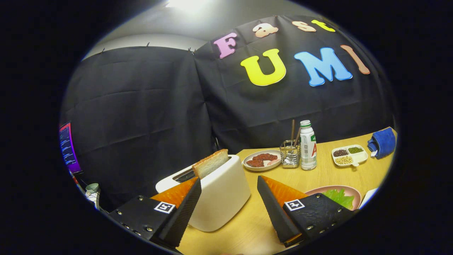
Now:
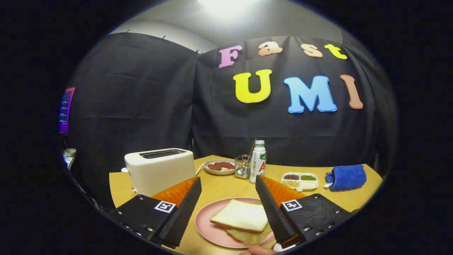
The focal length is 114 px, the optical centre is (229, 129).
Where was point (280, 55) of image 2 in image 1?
[278, 34]
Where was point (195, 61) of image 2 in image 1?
[192, 59]
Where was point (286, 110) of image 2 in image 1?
[308, 85]
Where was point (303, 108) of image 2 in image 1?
[324, 80]
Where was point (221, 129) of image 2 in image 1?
[246, 120]
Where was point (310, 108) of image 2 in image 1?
[330, 78]
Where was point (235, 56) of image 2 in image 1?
[233, 44]
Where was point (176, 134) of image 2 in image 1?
[198, 138]
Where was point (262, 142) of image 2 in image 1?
[308, 122]
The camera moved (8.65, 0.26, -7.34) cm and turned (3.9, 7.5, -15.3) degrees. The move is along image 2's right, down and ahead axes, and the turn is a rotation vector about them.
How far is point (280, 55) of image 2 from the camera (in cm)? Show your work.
In image 1: (278, 34)
Lens distortion: too large to triangulate
Estimated depth ≈ 62.1 cm
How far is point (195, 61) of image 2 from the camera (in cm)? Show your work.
In image 1: (192, 59)
Lens distortion: too large to triangulate
Estimated depth ≈ 93.9 cm
